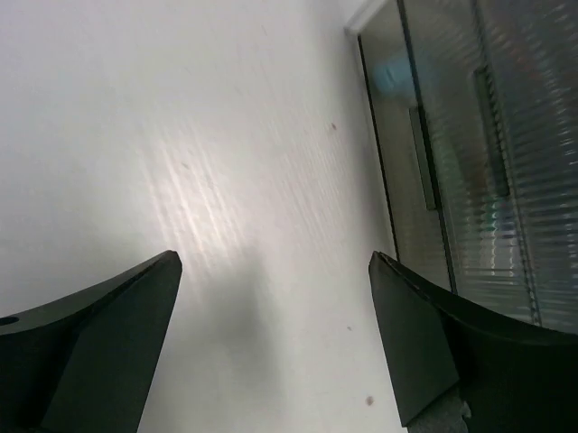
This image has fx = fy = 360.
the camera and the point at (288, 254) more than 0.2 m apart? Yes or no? yes
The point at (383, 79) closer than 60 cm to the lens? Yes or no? yes
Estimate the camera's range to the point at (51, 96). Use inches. around 8.1 in
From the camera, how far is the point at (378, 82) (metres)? around 0.269 m
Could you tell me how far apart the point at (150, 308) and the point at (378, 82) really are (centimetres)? around 23.3 cm
